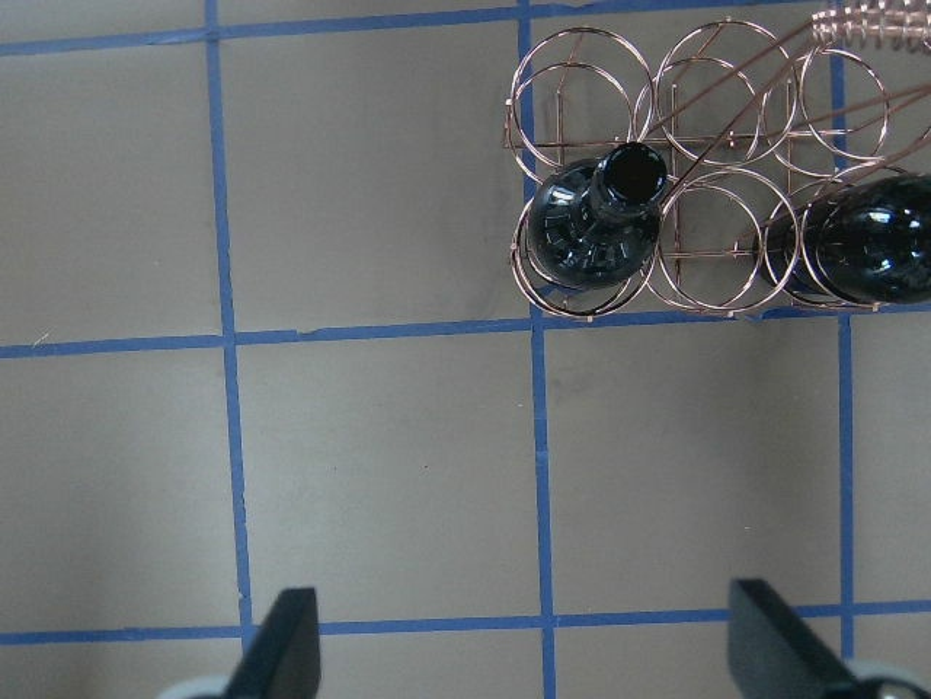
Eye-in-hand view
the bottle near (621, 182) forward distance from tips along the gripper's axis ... 12.0 centimetres
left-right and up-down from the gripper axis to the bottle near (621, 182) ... 4.9 centimetres right, 11.5 centimetres up
